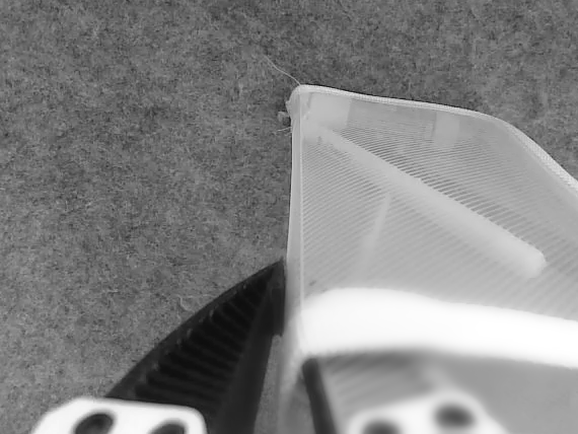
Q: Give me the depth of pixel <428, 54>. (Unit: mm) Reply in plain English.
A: Pixel <428, 54> has a depth from the camera of 268mm.
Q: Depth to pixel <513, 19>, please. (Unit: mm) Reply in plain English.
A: The distance between the lens and pixel <513, 19> is 269mm.
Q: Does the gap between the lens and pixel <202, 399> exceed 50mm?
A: Yep
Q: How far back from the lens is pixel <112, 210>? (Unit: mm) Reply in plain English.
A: Looking through the camera, pixel <112, 210> is about 268mm away.
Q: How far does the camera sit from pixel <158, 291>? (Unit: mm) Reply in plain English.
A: Pixel <158, 291> lies at roughly 269mm from the camera.
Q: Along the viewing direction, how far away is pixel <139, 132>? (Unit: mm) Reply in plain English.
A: Pixel <139, 132> lies at roughly 268mm from the camera.
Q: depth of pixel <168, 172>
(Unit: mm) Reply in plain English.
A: By my estimate, pixel <168, 172> is 268mm from the camera.
